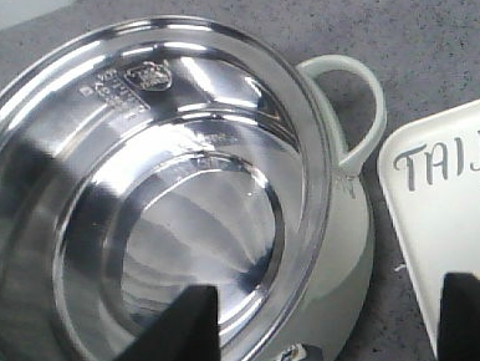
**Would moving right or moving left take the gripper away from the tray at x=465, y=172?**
left

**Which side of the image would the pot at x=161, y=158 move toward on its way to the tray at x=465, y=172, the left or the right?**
right

